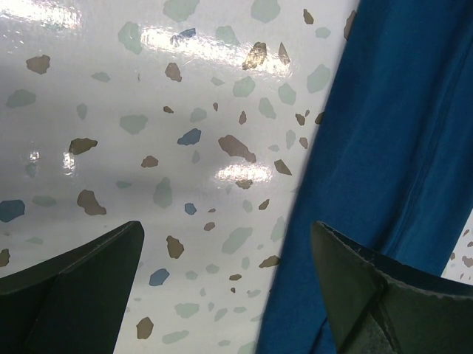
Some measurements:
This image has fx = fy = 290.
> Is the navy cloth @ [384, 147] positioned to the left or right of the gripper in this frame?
right
